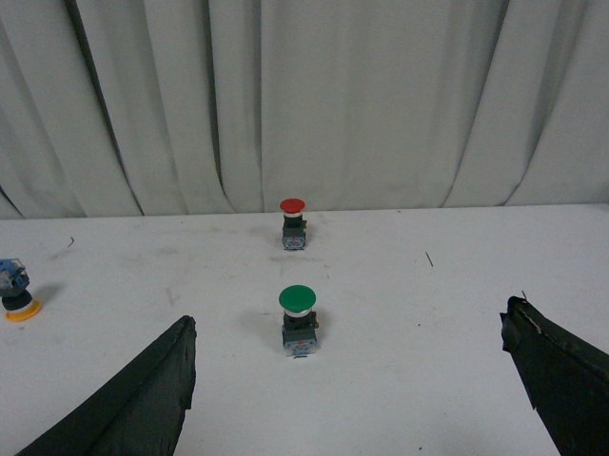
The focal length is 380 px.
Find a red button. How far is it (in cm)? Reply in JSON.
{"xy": [292, 206], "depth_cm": 56.9}
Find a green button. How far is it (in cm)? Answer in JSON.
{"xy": [297, 298], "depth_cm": 39.4}
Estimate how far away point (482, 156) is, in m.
0.63
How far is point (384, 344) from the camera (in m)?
0.43
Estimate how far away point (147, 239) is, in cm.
64.3
